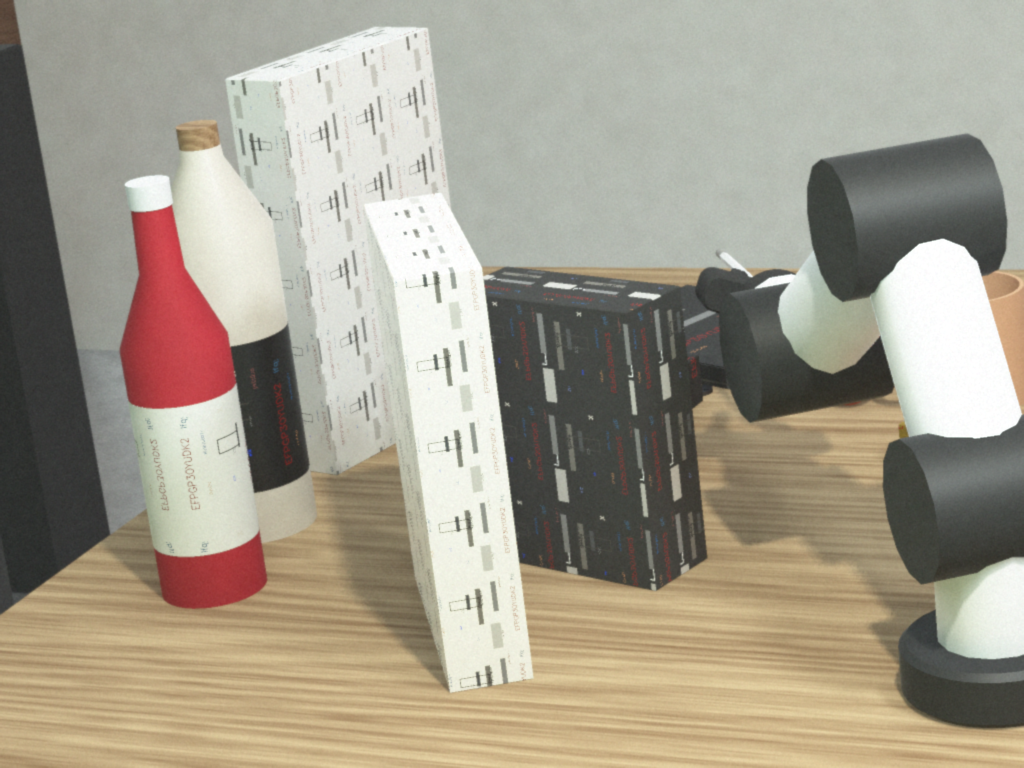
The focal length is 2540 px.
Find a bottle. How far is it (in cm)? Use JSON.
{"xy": [186, 421], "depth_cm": 174.4}
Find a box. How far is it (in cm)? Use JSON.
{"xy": [314, 193], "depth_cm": 195.8}
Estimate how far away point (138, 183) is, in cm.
172.6
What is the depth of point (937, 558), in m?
1.448
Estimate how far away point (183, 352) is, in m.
1.731
